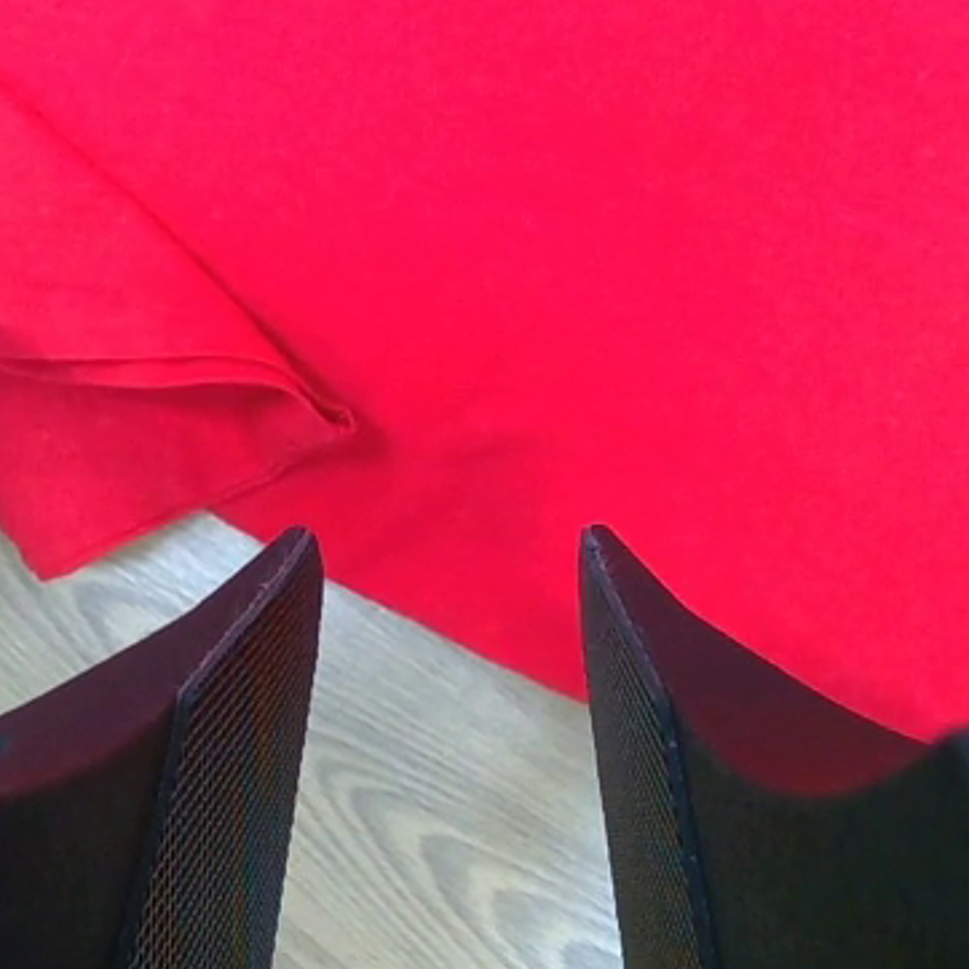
Input: Is the red shirt at pixel 748,113 right of the gripper or left of it?
Output: right
Input: The red shirt at pixel 748,113 — how far ahead of the fingertips along the approach axis in cm?
Output: 12.3
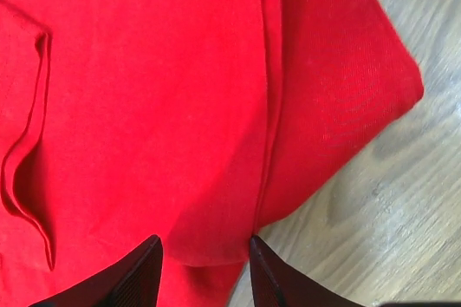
Input: Is the red cloth at pixel 155,119 right of the gripper or left of it?
Output: left
Input: The red cloth at pixel 155,119 — how far ahead of the fingertips along the approach axis in cm?
Output: 5.6
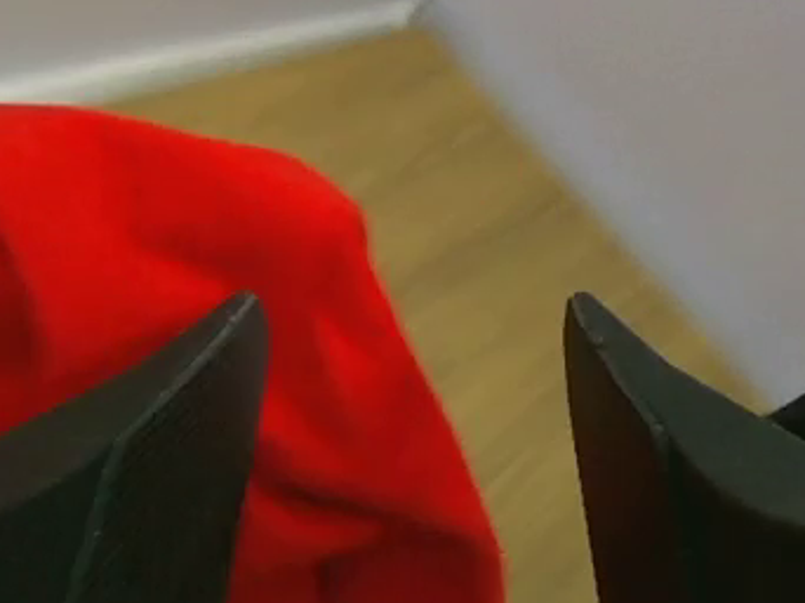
Input: Is the red t-shirt at pixel 45,255 right of the gripper or left of it?
Output: left
